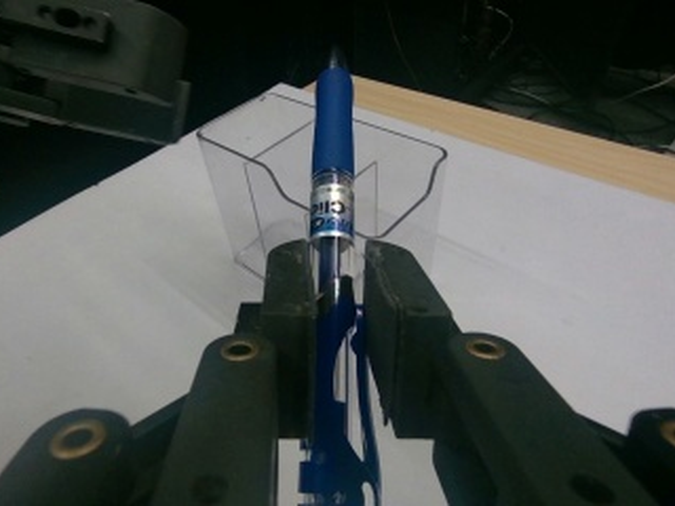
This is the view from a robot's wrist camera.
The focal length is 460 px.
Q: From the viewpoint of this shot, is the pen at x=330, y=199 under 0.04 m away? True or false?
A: False.
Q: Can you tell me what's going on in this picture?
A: A dark robotic gripper holds a blue pen in front of a clear plastic container on a white-covered table.
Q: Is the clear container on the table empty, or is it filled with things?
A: It looks empty
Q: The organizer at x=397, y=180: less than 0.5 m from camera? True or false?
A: True.
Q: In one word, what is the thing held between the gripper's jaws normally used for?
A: Writing
